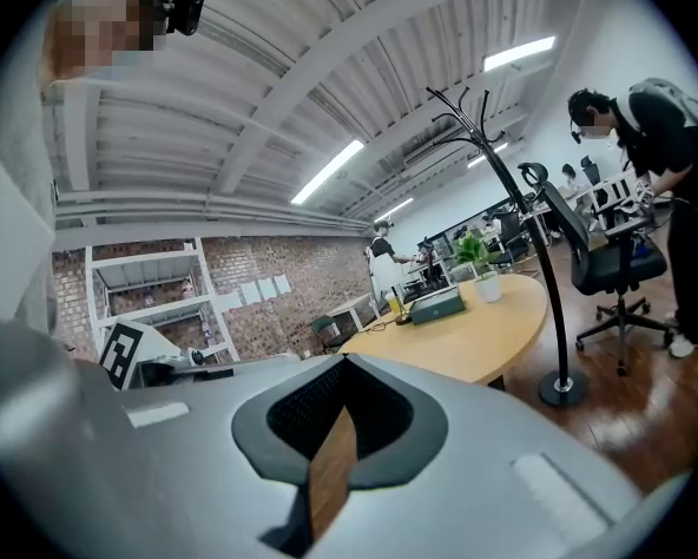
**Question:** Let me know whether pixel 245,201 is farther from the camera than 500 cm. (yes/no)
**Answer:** no

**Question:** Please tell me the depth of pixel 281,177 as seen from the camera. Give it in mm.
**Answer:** Roughly 2465 mm from the viewpoint.

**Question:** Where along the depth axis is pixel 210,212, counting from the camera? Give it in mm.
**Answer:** The depth is 1855 mm.

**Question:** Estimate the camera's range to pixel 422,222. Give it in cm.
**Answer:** 484.3 cm from the camera.

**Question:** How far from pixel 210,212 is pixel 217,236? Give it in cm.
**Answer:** ~36.7 cm

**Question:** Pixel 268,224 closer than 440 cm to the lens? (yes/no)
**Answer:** yes

